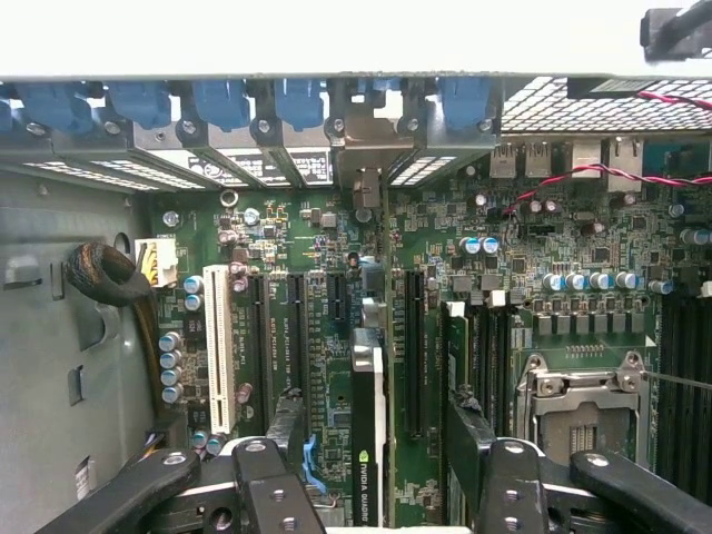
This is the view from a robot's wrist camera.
depth to the spot at pixel column 216, row 274: 21.7 cm
range to the processor socket at column 579, row 402: 23.7 cm
the spot at pixel column 635, row 361 z-depth: 24.2 cm
estimated depth of the green motherboard at column 523, row 256: 23.5 cm
closer: the gpu at column 367, row 446 or the spot at pixel column 263, row 200: the gpu at column 367, row 446
deeper object, the spot at pixel column 65, row 214 vs the spot at pixel column 669, row 361: the spot at pixel column 669, row 361
the spot at pixel column 127, row 261 compared to the spot at pixel column 631, row 21, nearer: the spot at pixel column 631, row 21
